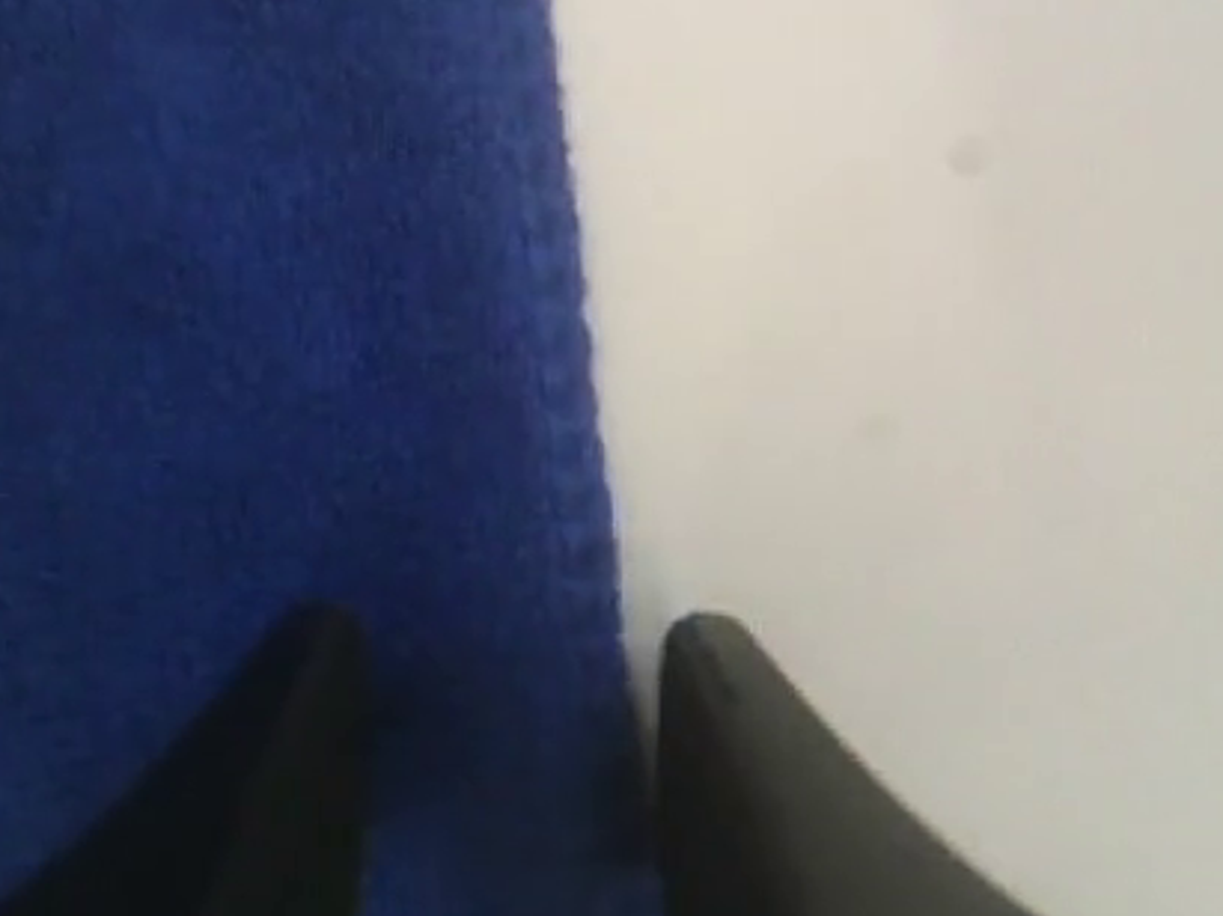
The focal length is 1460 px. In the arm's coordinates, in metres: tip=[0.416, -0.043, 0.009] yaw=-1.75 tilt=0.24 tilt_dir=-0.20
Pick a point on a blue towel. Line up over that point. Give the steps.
Blue towel: at (69, 269)
Going straight down, the gripper lands at: (498, 721)
Gap right in the image ≈ -0.033 m
Gap up in the image ≈ 0.037 m
Image right, in the arm's axes = (cos(yaw), sin(yaw)) = (cos(-1.75), sin(-1.75)) = (-0.178, -0.984)
Image up, in the arm's axes = (-sin(yaw), cos(yaw)) = (0.984, -0.178)
Move = gap right × image right + gap up × image up = -0.033 × (-0.178, -0.984) + 0.037 × (0.984, -0.178) = (0.042, 0.026) m
Goal = tip + move = (0.416, -0.043) + (0.042, 0.026) = (0.458, -0.017) m
Distance to move = √(0.042² + 0.026²) = 0.049 m
Already lined up (within 0.02 m)? 0.049 ≥ 0.02, so no
